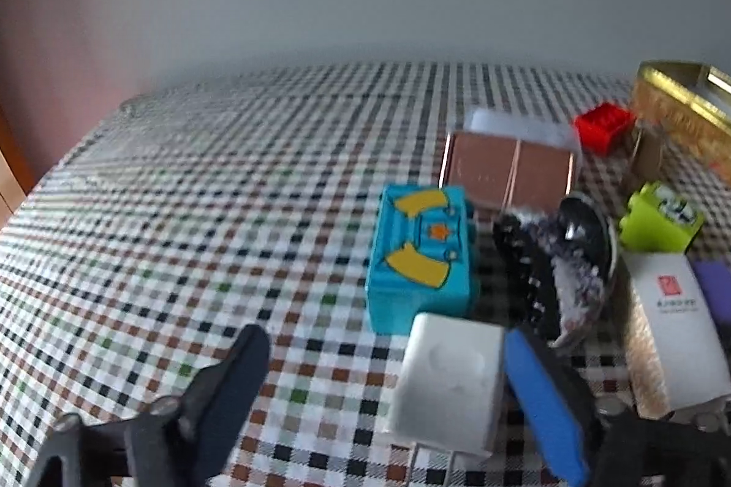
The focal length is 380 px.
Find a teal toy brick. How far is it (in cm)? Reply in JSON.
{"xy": [421, 263], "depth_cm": 13.6}
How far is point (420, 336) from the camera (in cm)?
12.4
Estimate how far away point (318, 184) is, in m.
0.222
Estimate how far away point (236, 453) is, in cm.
11.0
